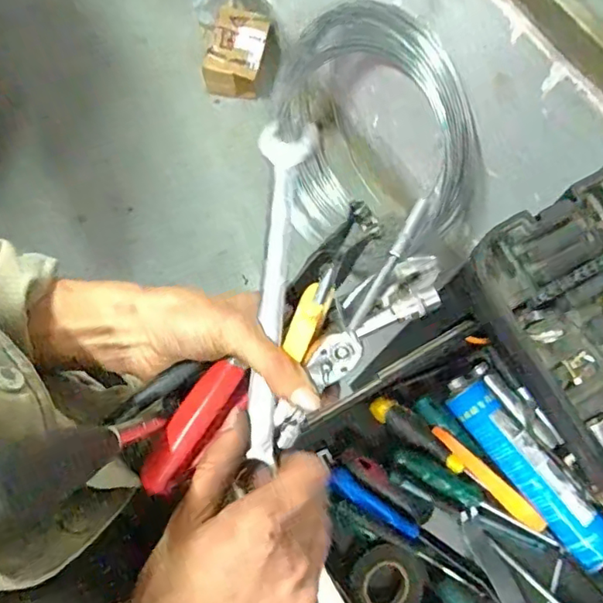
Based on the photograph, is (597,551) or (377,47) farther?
(377,47)

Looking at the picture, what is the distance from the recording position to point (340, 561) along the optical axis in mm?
561

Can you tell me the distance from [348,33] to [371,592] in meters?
1.204

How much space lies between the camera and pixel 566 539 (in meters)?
0.562

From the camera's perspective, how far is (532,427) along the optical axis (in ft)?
1.981

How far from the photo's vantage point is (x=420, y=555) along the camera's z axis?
0.558 metres

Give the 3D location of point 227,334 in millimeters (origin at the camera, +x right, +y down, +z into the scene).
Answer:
(-42, 19, 315)

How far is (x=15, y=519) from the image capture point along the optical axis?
0.234 metres

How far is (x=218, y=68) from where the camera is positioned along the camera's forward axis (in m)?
1.687

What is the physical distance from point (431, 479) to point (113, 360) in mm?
372

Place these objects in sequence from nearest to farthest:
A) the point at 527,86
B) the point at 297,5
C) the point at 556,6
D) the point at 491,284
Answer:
the point at 491,284, the point at 556,6, the point at 527,86, the point at 297,5

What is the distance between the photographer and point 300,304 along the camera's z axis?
0.324 meters

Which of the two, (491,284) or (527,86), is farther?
(527,86)

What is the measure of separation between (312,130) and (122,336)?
5.117 ft

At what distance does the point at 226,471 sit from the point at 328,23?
1.289m

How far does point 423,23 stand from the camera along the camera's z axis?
121.0cm

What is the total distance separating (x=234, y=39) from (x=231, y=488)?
1694mm

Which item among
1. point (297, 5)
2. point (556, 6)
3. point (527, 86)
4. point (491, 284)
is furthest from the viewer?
point (297, 5)

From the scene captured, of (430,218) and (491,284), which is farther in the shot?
(430,218)

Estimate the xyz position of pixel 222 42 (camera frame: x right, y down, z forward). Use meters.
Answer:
(-0.245, -0.798, 1.702)

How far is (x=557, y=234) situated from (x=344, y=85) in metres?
1.258

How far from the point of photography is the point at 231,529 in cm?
26.6

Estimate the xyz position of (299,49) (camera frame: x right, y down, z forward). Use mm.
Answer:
(-7, -653, 1444)
